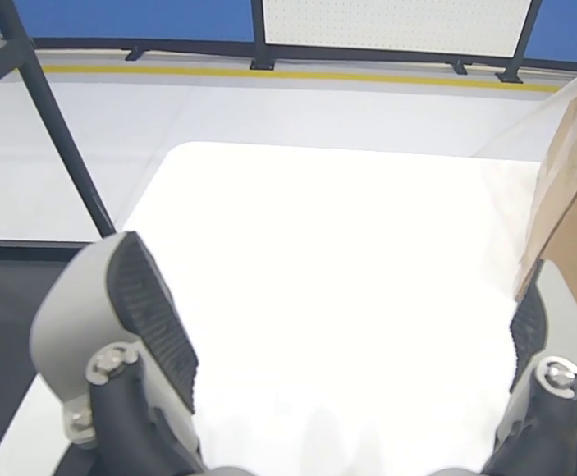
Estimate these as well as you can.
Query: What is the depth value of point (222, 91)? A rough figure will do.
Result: That's 83 in.
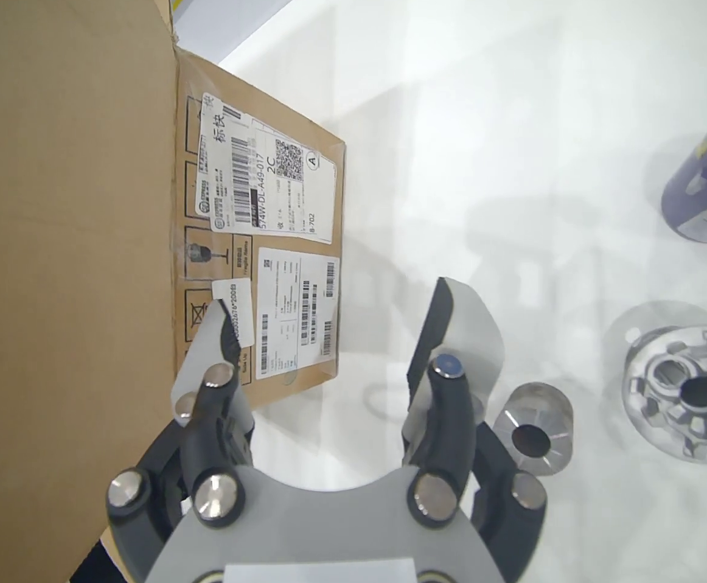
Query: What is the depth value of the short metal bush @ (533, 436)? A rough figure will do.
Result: That's 6 in.
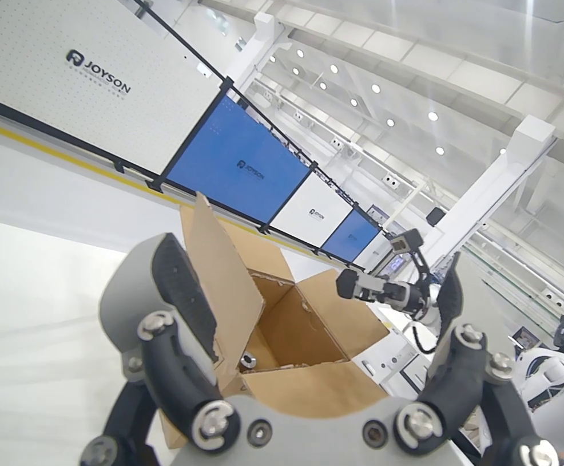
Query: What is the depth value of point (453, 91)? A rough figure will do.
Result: That's 292 in.
